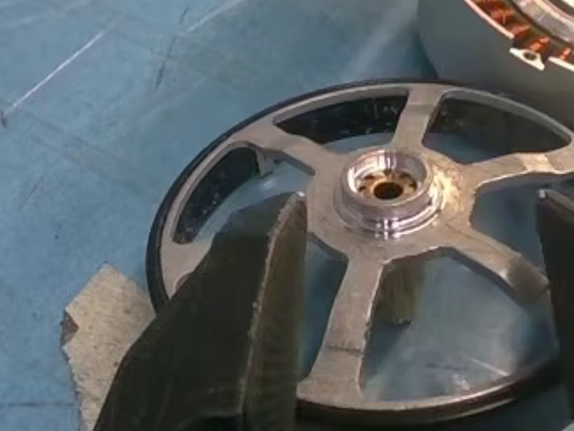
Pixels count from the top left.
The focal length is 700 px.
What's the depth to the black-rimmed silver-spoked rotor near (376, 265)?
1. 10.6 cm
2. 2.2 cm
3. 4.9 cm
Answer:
1. 10.6 cm
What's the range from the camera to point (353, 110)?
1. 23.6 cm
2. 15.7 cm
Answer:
2. 15.7 cm
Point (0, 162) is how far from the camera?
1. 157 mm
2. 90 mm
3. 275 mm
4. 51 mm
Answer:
1. 157 mm
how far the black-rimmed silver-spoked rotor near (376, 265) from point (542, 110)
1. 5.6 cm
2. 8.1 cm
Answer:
1. 5.6 cm
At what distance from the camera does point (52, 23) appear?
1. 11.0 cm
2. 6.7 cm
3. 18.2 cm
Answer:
3. 18.2 cm
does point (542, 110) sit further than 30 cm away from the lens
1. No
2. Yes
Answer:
1. No
